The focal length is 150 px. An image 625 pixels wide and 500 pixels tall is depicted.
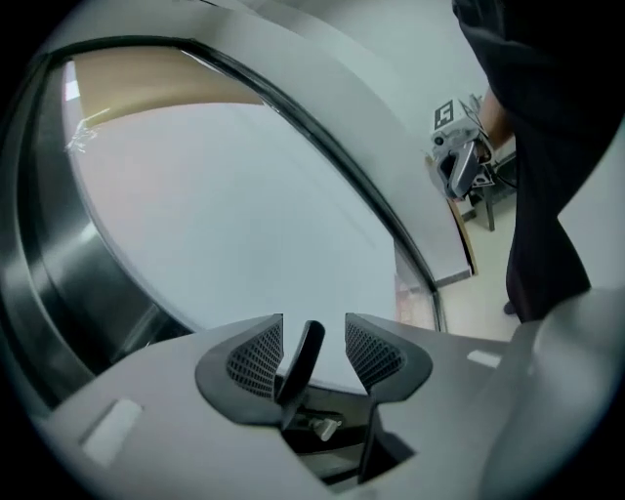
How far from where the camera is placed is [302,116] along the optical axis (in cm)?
51.1

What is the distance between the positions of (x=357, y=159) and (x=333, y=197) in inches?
12.75

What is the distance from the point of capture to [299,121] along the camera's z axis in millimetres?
519

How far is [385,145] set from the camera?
1.776 feet

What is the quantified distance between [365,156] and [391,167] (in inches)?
5.02

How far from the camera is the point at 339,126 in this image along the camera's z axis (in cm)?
54.0

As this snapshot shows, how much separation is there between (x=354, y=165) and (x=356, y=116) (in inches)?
8.65

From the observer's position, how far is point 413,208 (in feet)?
2.170

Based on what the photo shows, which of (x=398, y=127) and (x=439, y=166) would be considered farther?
(x=398, y=127)

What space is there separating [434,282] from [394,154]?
880 millimetres

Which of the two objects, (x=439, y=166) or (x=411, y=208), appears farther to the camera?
(x=411, y=208)

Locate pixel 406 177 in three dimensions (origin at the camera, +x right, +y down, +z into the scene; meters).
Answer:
(0.432, -0.329, 0.589)

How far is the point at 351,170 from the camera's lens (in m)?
0.602

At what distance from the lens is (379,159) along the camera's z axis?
585mm

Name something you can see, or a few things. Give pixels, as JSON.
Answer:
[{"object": "handle", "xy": [300, 353]}]

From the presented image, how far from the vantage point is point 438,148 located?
0.192 metres

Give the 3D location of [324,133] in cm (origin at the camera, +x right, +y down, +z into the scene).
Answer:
(4.4, -49.2, 54.2)
